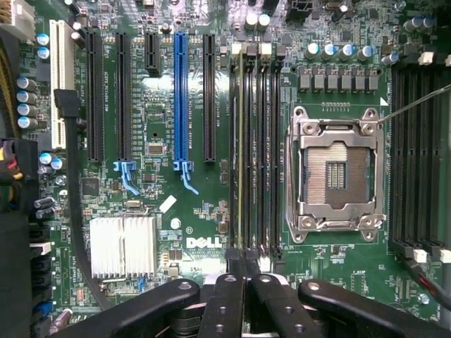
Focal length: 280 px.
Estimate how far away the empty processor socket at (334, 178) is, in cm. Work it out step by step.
True span: about 8.3 cm
Edge pixels: (333, 120), (335, 230)
Apparent span = sqrt((335 - 333)^2 + (230 - 120)^2) = 110 px
Depth = focal length * true span / apparent span = 280 * 8.3 / 110 = 21.1 cm
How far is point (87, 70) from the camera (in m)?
0.19
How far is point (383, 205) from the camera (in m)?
0.21
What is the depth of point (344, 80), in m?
0.20
